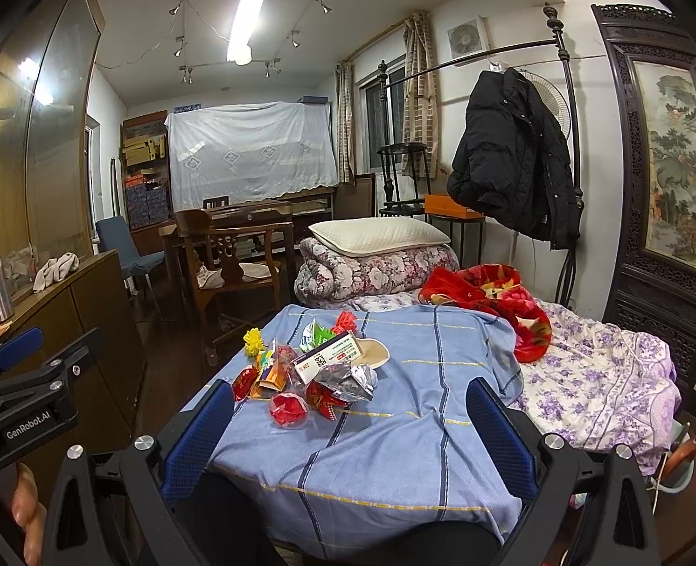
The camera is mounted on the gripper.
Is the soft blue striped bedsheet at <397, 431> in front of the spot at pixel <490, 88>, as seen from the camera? yes
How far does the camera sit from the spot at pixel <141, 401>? The camera's distance to the spot at pixel <141, 401> comes out to 100.0 centimetres.
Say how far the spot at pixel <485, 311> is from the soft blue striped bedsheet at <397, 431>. The real-world distance between the spot at pixel <485, 311> and the soft blue striped bedsheet at <397, 431> is approximately 70.0 centimetres.
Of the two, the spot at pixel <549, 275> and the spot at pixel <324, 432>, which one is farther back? Looking at the spot at pixel <549, 275> and the spot at pixel <324, 432>, the one further back is the spot at pixel <549, 275>.
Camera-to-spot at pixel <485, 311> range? Seen from the camera, the spot at pixel <485, 311> lies at a depth of 90.8 centimetres.
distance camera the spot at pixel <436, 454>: Seen from the camera, the spot at pixel <436, 454> lies at a depth of 30.4 centimetres.
